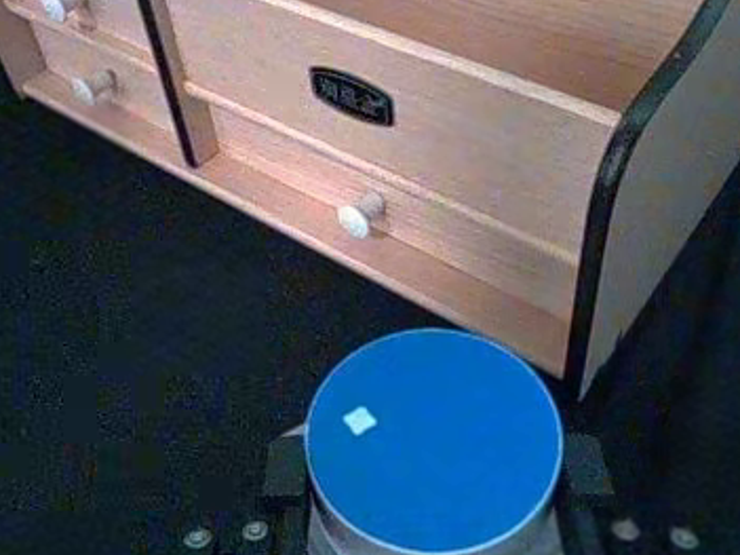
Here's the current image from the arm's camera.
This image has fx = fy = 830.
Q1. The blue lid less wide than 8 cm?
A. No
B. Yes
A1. B. Yes

